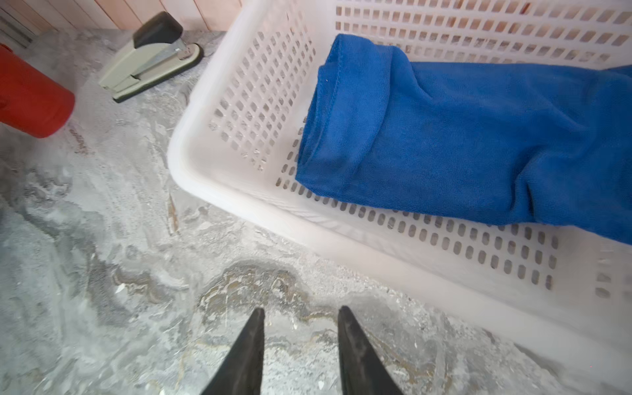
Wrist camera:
<question>If only the right half of the picture were blacked out, would the white basket at pixel (205, 137) be mostly blacked out too?</question>
<answer>no</answer>
<question>If I pad the canvas so the white basket at pixel (205, 137) ends up centred, which side needs no padding, right or left?</question>
<answer>right</answer>
